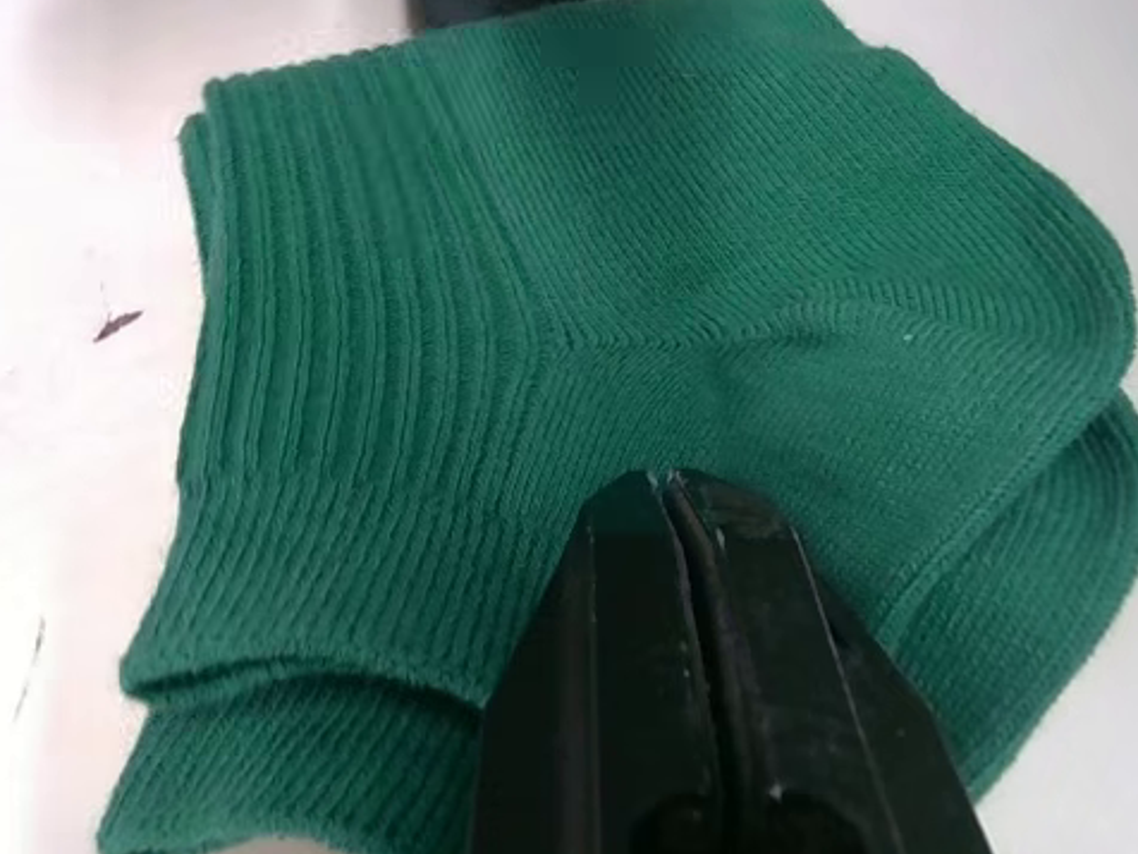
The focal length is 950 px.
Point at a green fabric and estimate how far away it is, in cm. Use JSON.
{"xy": [649, 293], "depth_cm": 10.8}
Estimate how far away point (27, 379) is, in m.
0.12
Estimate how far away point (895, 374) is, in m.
0.10
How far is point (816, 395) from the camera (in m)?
0.10
